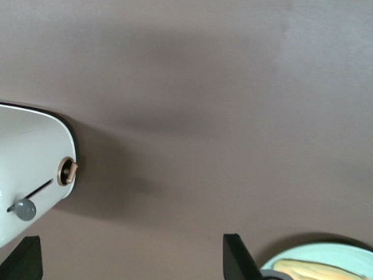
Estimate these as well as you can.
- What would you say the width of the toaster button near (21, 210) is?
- 1.0 in
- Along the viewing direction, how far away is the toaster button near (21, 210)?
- 12.5 in
